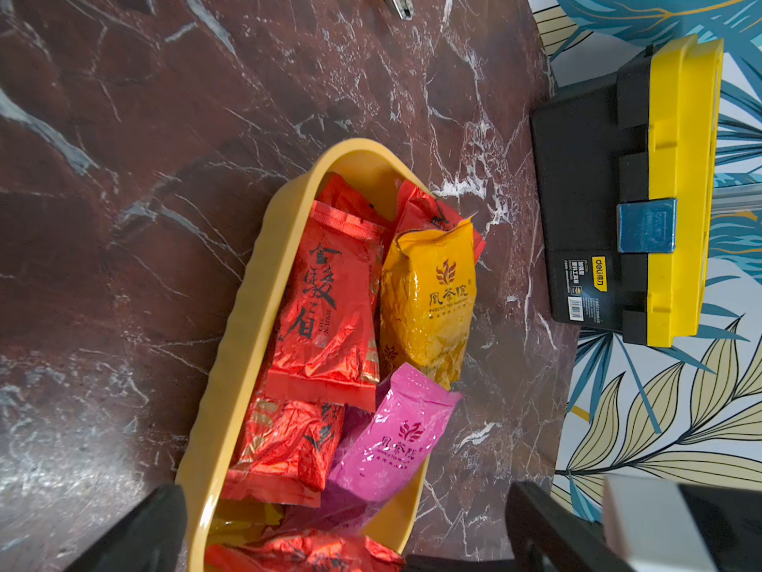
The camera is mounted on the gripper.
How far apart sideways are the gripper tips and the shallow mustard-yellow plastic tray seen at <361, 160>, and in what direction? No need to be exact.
Right by 1 cm.
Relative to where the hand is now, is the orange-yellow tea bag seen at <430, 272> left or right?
Right.
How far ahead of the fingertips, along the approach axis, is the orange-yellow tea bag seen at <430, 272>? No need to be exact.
11 cm.
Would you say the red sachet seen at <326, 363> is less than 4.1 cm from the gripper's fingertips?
Nope.
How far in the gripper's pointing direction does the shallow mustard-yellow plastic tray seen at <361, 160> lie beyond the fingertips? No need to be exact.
15 cm.
